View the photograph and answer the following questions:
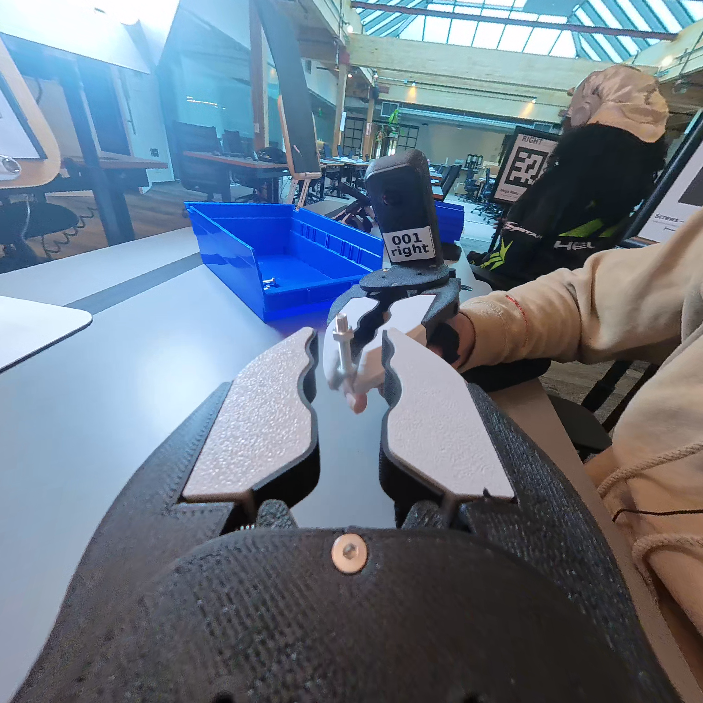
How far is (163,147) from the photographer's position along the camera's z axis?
4951 millimetres

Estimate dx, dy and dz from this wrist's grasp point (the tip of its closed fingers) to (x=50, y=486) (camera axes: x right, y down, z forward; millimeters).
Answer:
(-199, 98, 51)

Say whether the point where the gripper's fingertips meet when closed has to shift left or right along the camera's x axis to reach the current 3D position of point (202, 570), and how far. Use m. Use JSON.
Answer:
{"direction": "left", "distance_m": 0.023}

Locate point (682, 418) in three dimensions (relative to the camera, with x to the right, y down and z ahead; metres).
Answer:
(0.248, 0.050, 0.221)

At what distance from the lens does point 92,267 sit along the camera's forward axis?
1.573 ft

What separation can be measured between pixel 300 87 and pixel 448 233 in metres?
0.745

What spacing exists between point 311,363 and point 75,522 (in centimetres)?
19.9

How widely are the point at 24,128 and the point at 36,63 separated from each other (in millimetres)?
480

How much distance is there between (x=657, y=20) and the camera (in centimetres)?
431.9

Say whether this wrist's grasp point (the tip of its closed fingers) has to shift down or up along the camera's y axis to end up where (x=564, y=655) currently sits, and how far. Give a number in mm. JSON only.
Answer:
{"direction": "down", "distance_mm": 50}

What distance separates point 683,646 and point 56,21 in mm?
907

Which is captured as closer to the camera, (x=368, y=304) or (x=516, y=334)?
(x=368, y=304)

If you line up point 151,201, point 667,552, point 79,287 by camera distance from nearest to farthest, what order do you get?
point 667,552
point 79,287
point 151,201

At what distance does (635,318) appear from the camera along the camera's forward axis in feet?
1.025

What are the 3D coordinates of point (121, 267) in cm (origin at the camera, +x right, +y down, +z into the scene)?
(-38.9, -14.2, 49.8)

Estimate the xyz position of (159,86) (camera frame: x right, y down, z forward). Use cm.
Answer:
(-285.9, -393.6, 438.2)

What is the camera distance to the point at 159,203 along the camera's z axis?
4.029 metres

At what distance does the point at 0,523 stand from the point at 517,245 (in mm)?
1067

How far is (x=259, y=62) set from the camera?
4.083m

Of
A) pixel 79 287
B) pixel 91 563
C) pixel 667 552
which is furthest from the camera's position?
pixel 79 287

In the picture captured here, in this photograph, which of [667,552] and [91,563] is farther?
[667,552]

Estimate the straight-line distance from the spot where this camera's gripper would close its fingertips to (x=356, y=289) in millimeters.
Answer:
112

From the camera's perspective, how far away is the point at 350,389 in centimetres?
15.7

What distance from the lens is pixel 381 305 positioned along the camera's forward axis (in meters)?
0.232

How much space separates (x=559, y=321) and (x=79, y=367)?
511 millimetres

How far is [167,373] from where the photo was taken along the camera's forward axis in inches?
11.76
